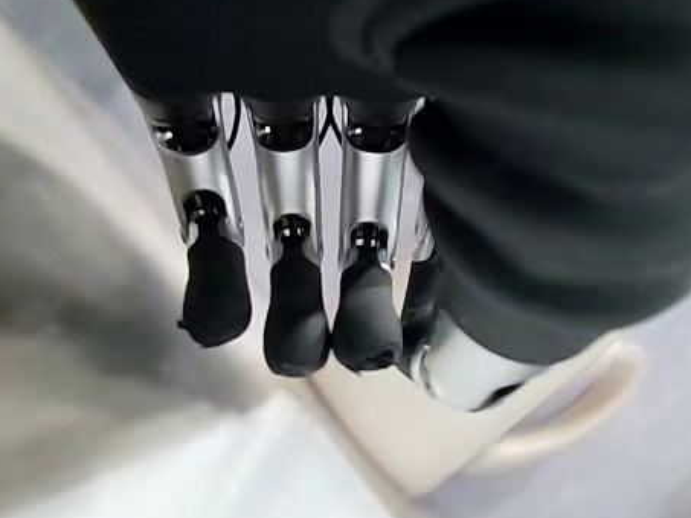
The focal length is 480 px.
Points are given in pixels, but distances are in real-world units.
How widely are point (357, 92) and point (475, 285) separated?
0.035 metres

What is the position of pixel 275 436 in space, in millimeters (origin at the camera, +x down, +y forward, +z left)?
(52, 134, 20)

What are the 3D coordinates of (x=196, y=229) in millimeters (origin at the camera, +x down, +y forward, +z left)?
(-7, 114, 35)

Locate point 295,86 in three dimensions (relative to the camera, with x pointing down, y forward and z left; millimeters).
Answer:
(-25, 72, 7)

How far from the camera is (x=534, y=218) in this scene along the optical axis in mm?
64

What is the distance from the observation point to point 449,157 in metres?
0.068

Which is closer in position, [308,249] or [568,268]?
[568,268]

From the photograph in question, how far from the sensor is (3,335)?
88mm

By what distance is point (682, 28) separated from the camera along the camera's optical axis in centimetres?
4.4

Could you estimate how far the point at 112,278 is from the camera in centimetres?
12.7

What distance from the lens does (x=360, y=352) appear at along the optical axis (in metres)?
0.111

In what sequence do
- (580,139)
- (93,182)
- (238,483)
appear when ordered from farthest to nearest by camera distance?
1. (93,182)
2. (238,483)
3. (580,139)

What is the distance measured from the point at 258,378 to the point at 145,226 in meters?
0.063

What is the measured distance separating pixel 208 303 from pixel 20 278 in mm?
40

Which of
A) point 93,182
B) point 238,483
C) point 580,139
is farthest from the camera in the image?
point 93,182

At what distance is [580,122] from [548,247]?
1.8 cm

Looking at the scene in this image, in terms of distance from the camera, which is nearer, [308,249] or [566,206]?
[566,206]

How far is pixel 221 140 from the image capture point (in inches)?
4.56

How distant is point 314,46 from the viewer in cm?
6.5

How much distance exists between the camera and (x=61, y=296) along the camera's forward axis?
107 mm

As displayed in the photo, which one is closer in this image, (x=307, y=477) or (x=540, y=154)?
(x=540, y=154)

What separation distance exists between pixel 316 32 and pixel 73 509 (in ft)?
0.263
